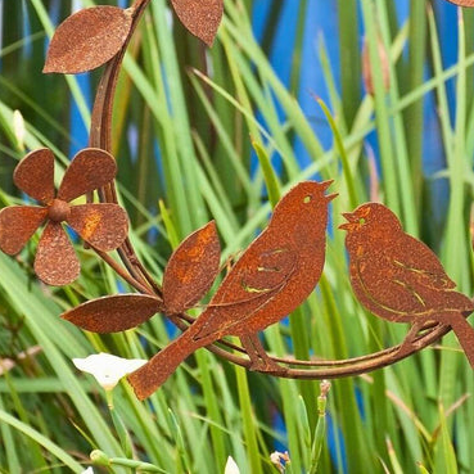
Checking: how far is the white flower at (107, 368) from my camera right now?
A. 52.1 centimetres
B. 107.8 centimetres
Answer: B
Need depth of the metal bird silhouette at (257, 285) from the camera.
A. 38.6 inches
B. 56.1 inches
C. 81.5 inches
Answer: A
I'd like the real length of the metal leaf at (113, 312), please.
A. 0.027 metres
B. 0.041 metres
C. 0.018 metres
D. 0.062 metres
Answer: D
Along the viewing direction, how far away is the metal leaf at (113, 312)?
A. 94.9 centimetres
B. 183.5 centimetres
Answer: A
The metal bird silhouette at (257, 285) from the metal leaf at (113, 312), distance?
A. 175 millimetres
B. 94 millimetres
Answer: B
